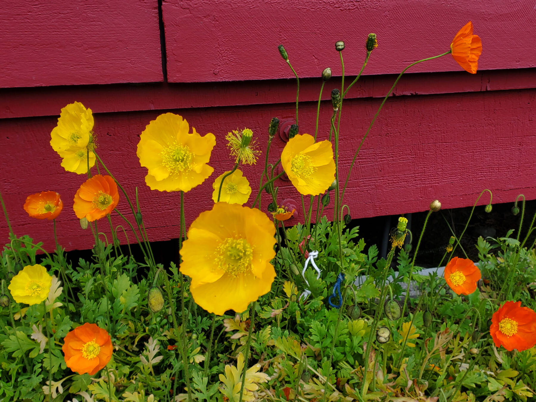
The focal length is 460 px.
Operator: I'm wondering whether the yellow poppy flower located at 229,257 is less wide than 0.049 m.
Robot: no
Operator: The poppy flower center located at 234,256 width?
Robot: Best guess: 0.028 m.
Operator: Does a 0.02 m opening suffice to grasp the orange poppy flower located at 87,349 across its width?
Robot: no
Operator: Which has the larger depth value, the orange poppy flower located at 87,349 or the blue string?
Robot: The blue string is further away.
